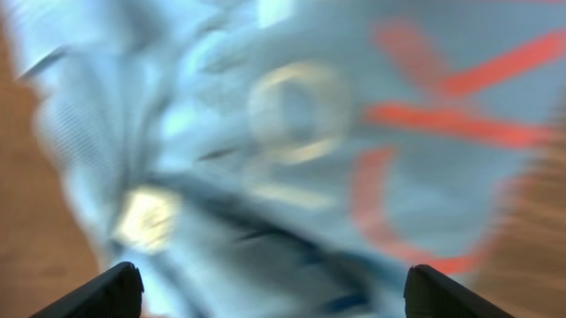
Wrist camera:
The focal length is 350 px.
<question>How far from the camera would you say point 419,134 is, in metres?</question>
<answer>Its depth is about 0.159 meters.</answer>
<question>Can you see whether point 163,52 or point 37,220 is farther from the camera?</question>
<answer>Point 37,220, by depth.</answer>
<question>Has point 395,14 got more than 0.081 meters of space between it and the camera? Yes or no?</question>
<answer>yes</answer>
